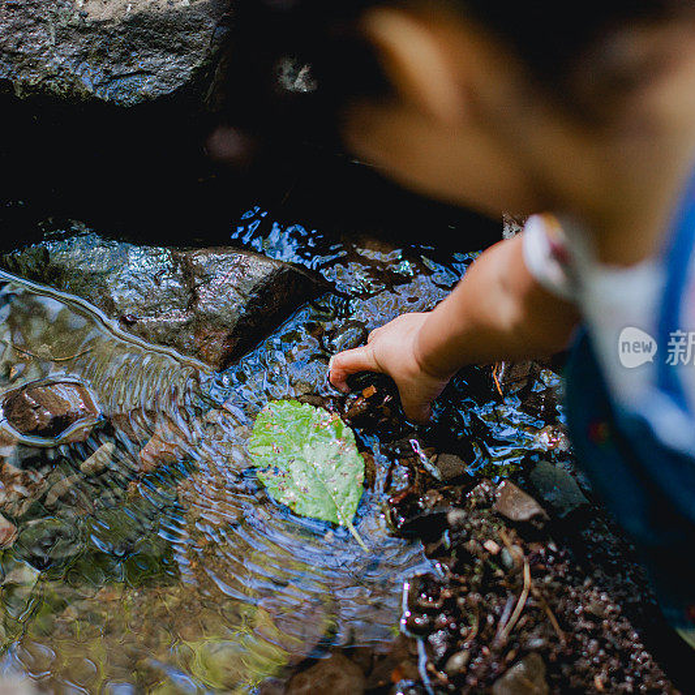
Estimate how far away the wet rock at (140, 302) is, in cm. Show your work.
Edge pixels: (5, 253), (270, 334)
Physical size ≈ 17.3 cm
Size in the image = √((270 - 5)² + (334 - 253)²) = 277 px
Focal length ≈ 1260 px
Distance from the camera = focal length × physical size / size in the image = 1260 × 17.3 / 277 = 78.7 cm
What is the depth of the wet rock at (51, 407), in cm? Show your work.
Edge pixels: (2, 414), (97, 408)
Physical size ≈ 5.7 cm
Size in the image = √((97 - 2)² + (414 - 408)²) = 95 px
Distance from the camera = focal length × physical size / size in the image = 1260 × 5.7 / 95 = 75.6 cm
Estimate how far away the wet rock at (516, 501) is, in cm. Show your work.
Edge pixels: (500, 484), (545, 516)
Physical size ≈ 3.1 cm
Size in the image = √((545 - 500)² + (516 - 484)²) = 55 px
Distance from the camera = focal length × physical size / size in the image = 1260 × 3.1 / 55 = 71.0 cm
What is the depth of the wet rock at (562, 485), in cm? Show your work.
Edge pixels: (535, 463), (576, 509)
Physical size ≈ 3.5 cm
Size in the image = √((576 - 535)² + (509 - 463)²) = 62 px
Distance from the camera = focal length × physical size / size in the image = 1260 × 3.5 / 62 = 71.1 cm
